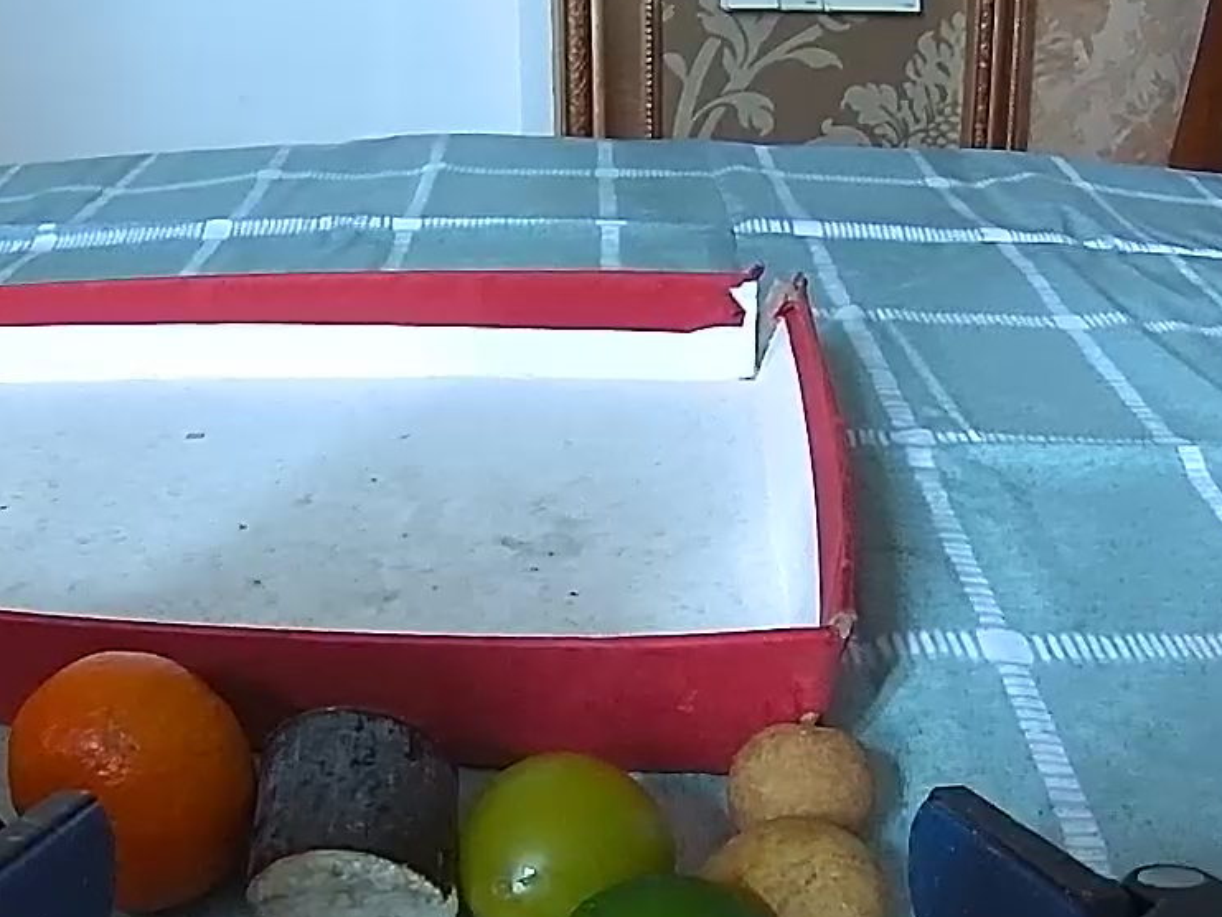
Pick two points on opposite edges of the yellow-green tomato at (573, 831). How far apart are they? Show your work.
Physical size ≈ 3.3 cm
Edge pixels: (468, 908), (639, 783)
Apparent size = sqrt((639 - 468)^2 + (908 - 783)^2) = 212 px
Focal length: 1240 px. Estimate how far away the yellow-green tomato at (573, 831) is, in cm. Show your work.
Distance = focal length * physical size / apparent size = 1240 * 3.3 / 212 = 19.3 cm
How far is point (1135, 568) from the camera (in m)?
0.29
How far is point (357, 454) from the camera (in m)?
0.34
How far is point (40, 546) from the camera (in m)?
0.30
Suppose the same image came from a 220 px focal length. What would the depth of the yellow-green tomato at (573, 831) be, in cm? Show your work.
Distance = focal length * physical size / apparent size = 220 * 3.3 / 212 = 3.4 cm
